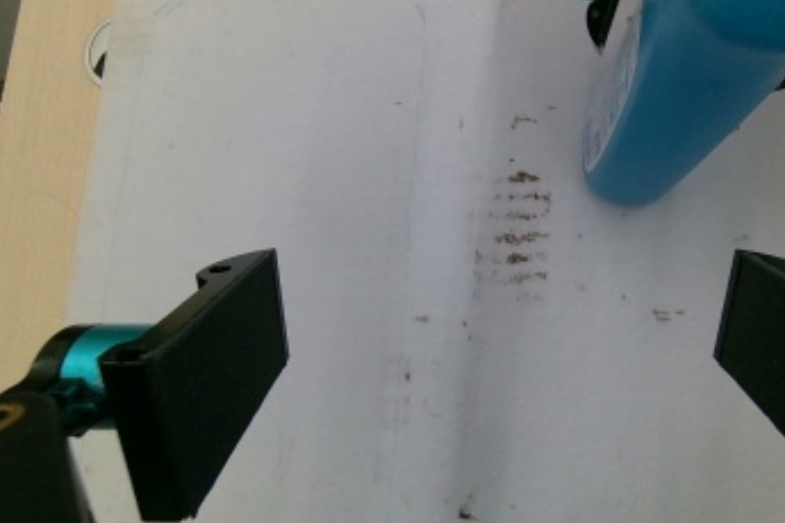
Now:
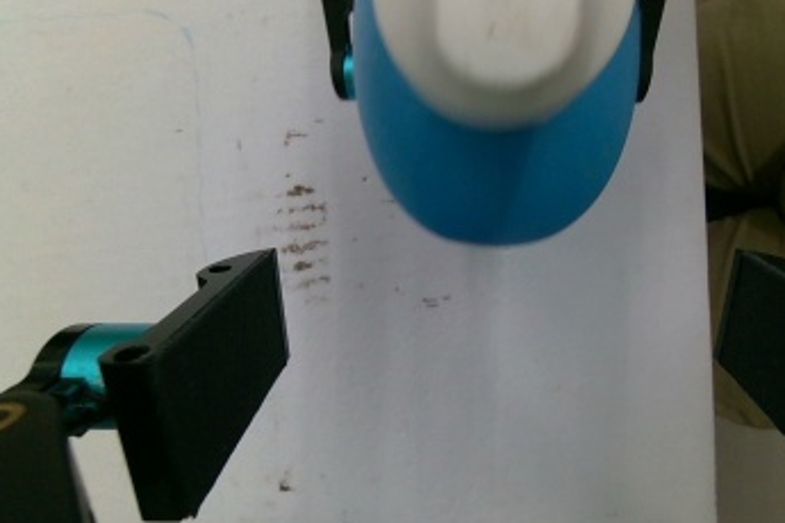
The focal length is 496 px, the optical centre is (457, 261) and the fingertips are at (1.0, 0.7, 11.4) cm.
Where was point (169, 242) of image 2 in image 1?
[371, 217]
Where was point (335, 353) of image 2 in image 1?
[543, 361]
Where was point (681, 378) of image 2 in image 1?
out of view
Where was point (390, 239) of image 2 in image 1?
[620, 240]
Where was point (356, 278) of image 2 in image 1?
[577, 279]
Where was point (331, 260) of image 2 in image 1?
[550, 255]
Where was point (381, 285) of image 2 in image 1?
[605, 289]
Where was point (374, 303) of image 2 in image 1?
[595, 309]
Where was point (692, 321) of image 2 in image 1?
out of view
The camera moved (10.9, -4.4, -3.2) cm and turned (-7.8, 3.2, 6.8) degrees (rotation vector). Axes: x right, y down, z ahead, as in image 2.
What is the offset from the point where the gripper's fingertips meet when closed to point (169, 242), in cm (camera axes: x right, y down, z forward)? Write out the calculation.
Same point in image 1: (371, 217)
Lens distortion: small
With the camera's turn undone = (371, 217) rotated by (7.8, -3.2, -6.8) degrees = (331, 160)
Shift in x = 331 − 169 = 162 px
Pixels from centre = 331 − 457 = -126 px
Depth = (focal length × move right − pixels from centre × move ahead) ÷ shift = (496 × 10.9 − (-126) × (-3.2)) ÷ 162 = (5406.4 − 403.2) ÷ 162 = 5003.2 ÷ 162 = 30.9 cm
Right of the camera ≈ -18.1 cm
Down from the camera ≈ -1.2 cm
From the fingertips = (right, down, depth) − fingertips = (-18.1, -1.2, 30.9) − (1.0, 0.7, 11.4) = (-19.1, -1.9, 19.5) cm
Would the fingertips close on that exact spot? no
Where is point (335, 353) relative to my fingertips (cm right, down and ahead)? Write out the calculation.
Same point in image 1: (543, 361)
Lens distortion: small
With the camera's turn undone = (543, 361) rotated by (7.8, -3.2, -6.8) degrees = (521, 283)
Shift in x = 521 − 335 = 186 px
Pixels from centre = 521 − 457 = 64 px
Depth = (focal length × move right − pixels from centre × move ahead) ÷ shift = (496 × 10.9 − 64 × (-3.2)) ÷ 186 = (5406.4 − (-204.8)) ÷ 186 = 5611.2 ÷ 186 = 30.2 cm
Right of the camera = (x − centre x) × depth ÷ focal length = (335 − 457) × 30.2 ÷ 496 = -7.4 cm
Down from the camera = (y − centre y) × depth ÷ focal length = (353 − 261) × 30.2 ÷ 496 = 5.6 cm
From the fingertips = (right, down, depth) − fingertips = (-7.4, 5.6, 30.2) − (1.0, 0.7, 11.4) = (-8.4, 4.9, 18.8) cm
Would the fingertips close on that exact spot? no
